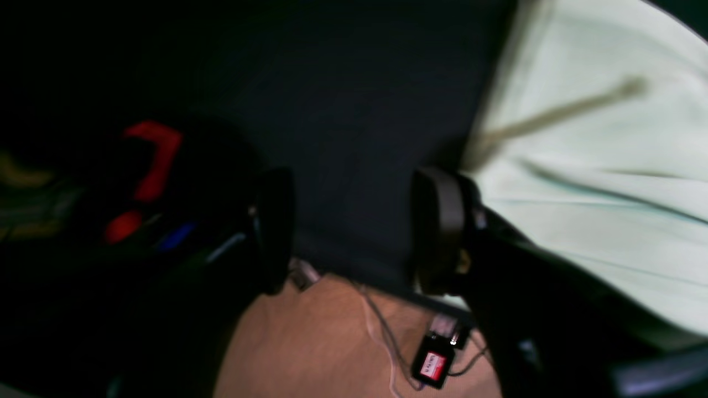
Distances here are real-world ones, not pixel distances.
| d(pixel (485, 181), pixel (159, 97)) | 9.4 inches |
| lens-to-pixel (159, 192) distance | 8.8 inches |
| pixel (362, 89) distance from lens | 8.2 inches |
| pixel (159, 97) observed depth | 8.6 inches |
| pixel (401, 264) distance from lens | 8.4 inches |
